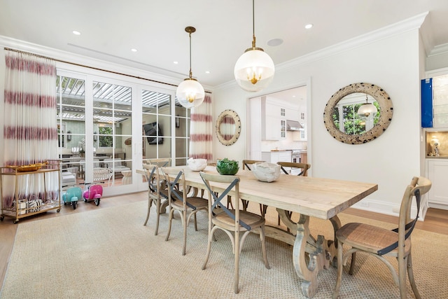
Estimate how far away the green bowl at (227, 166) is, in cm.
231.4
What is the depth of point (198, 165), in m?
2.797
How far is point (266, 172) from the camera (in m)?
1.998
